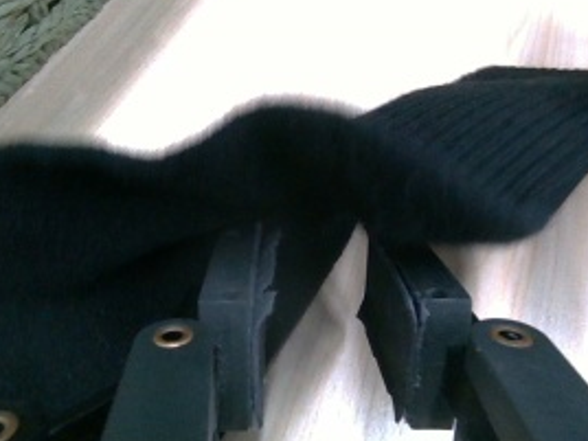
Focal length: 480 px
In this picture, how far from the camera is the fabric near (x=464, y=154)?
83 millimetres
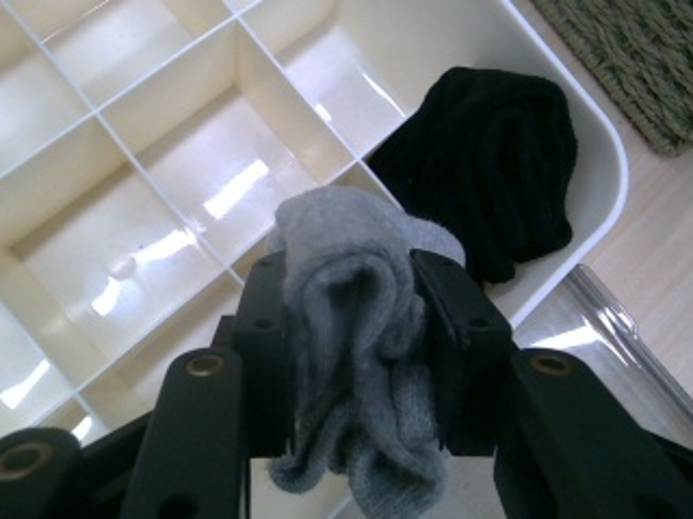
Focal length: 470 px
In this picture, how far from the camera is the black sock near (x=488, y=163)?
148 millimetres
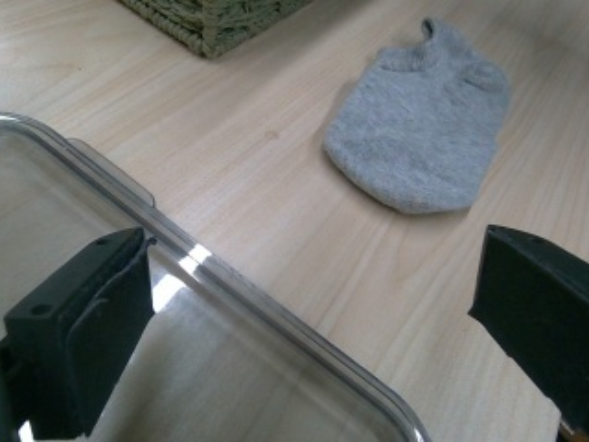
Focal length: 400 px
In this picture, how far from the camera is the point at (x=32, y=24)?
176 millimetres
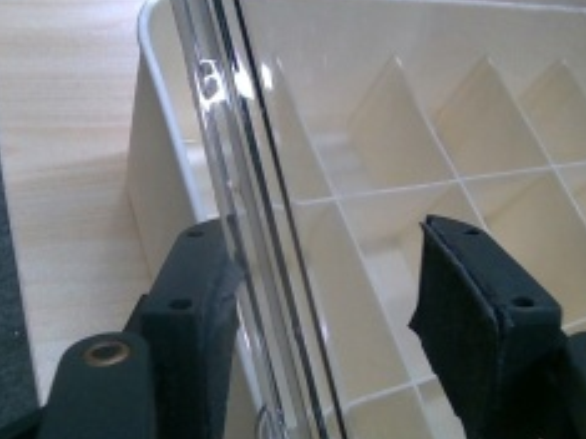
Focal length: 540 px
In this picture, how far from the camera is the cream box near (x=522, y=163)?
245 millimetres
